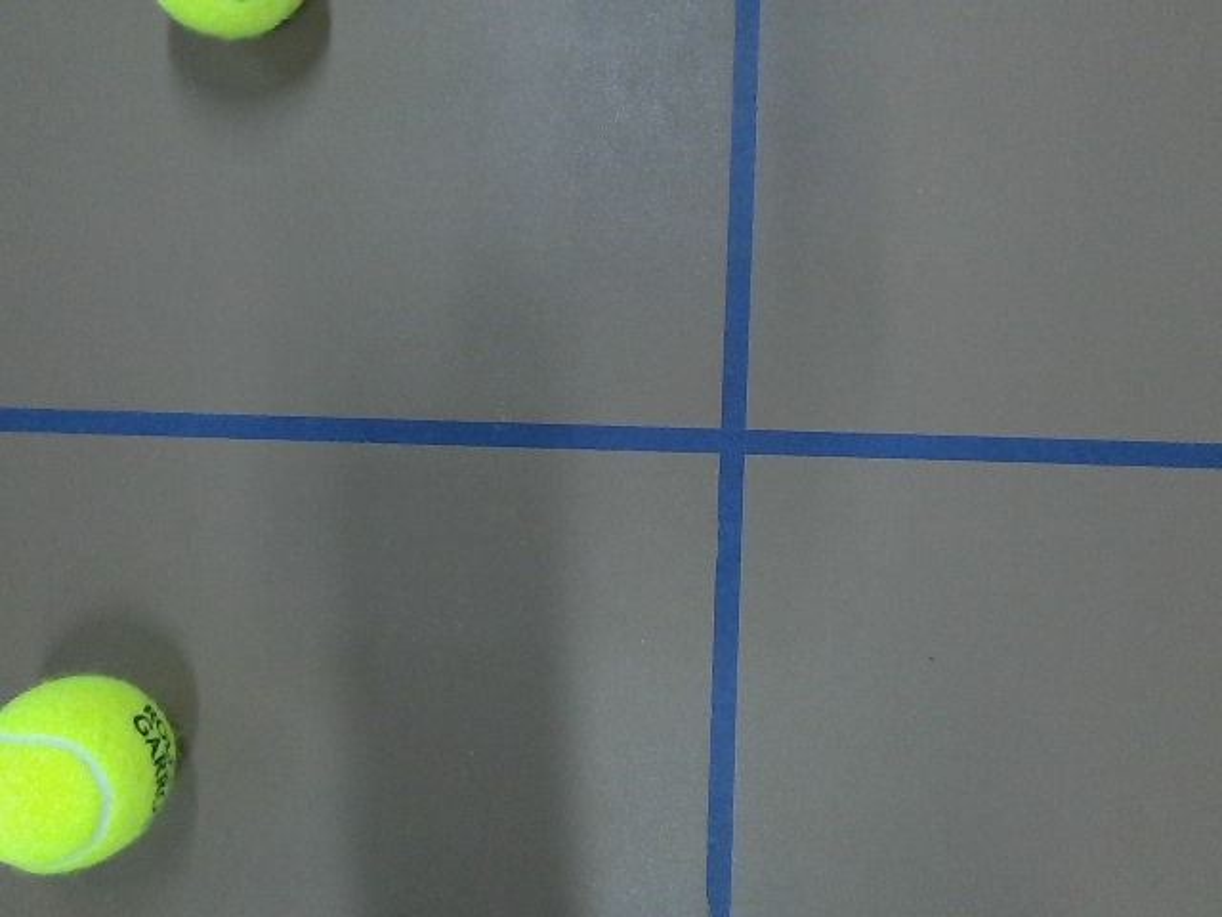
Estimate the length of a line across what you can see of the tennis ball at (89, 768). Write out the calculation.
Physical size ≈ 6.8 cm
Edges: (89, 675), (89, 866)
Size in the image = 866 - 675 = 191 px
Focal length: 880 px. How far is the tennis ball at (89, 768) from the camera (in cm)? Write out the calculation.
Depth = focal length * physical size / size in the image = 880 * 6.8 / 191 = 31.3 cm
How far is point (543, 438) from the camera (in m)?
0.363
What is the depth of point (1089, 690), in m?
0.356
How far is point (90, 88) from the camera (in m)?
0.372
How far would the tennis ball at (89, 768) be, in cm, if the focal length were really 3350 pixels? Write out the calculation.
Depth = focal length * physical size / size in the image = 3350 * 6.8 / 191 = 119.3 cm
